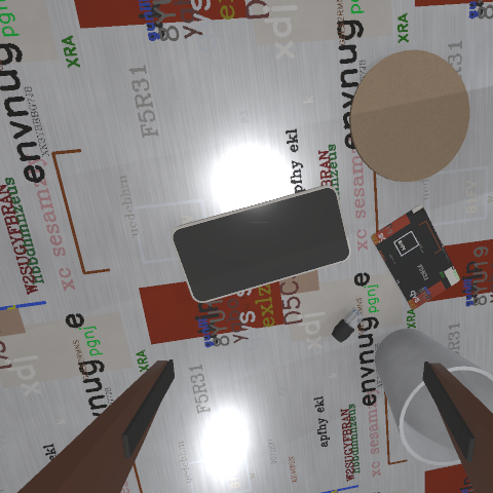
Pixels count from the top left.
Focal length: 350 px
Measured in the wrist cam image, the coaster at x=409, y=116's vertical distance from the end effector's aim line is 85 millimeters up.
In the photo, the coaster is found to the right of the gripper.
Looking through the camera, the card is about 319 millimeters away.
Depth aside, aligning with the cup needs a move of 111 millimeters right and 167 millimeters down.
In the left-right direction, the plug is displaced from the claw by 44 millimeters right.
